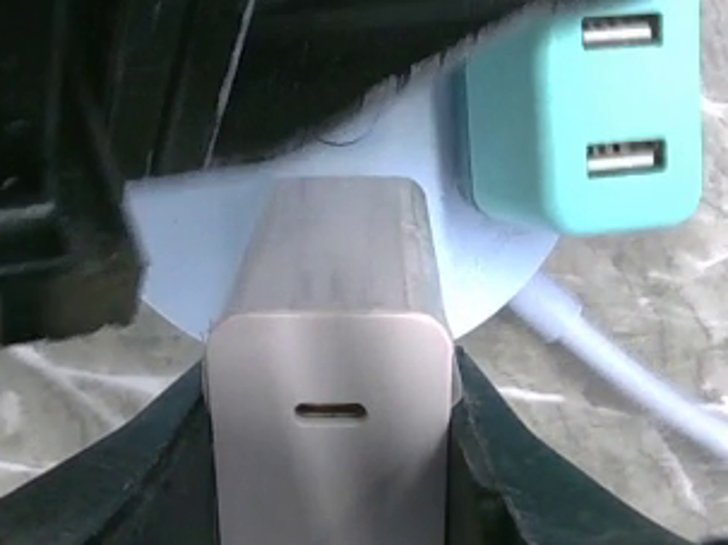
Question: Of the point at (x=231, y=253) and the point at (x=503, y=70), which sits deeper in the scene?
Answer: The point at (x=231, y=253) is the more distant one.

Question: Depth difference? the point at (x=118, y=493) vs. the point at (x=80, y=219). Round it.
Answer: Looks like 0.02 m.

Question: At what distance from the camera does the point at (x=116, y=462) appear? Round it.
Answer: The point at (x=116, y=462) sits about 0.10 m away.

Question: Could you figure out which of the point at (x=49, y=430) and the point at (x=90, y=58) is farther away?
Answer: The point at (x=49, y=430) lies farther out.

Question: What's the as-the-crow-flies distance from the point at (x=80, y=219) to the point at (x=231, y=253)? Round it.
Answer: Looks like 0.10 m.

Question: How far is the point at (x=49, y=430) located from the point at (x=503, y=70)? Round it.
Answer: Best guess: 0.12 m.

